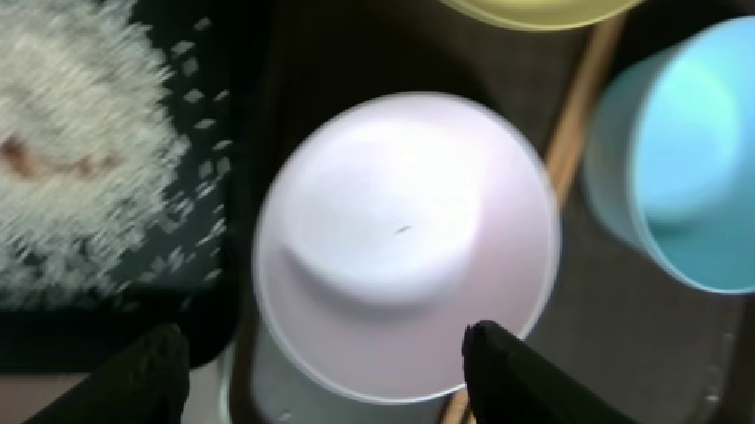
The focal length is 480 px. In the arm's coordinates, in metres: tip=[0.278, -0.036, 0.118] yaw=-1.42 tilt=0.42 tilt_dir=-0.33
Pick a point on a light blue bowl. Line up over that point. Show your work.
Light blue bowl: pixel (691, 143)
Where the gripper would land: (272, 246)
Error right in the image ≈ 0.225 m
Error up in the image ≈ 0.040 m
Image right, in the arm's axes = (cos(yaw), sin(yaw)) = (cos(-1.42), sin(-1.42)) = (0.150, -0.989)
Image up, in the arm's axes = (-sin(yaw), cos(yaw)) = (0.989, 0.150)
Move = error right × image right + error up × image up = 0.225 × (0.150, -0.989) + 0.040 × (0.989, 0.150) = (0.073, -0.217) m
Target = tip + move = (0.278, -0.036) + (0.073, -0.217) = (0.351, -0.253) m
Distance to move = √(0.073² + (-0.217)²) = 0.229 m
Lined up to begin with (within 0.02 m)? 0.229 ≥ 0.02, so no
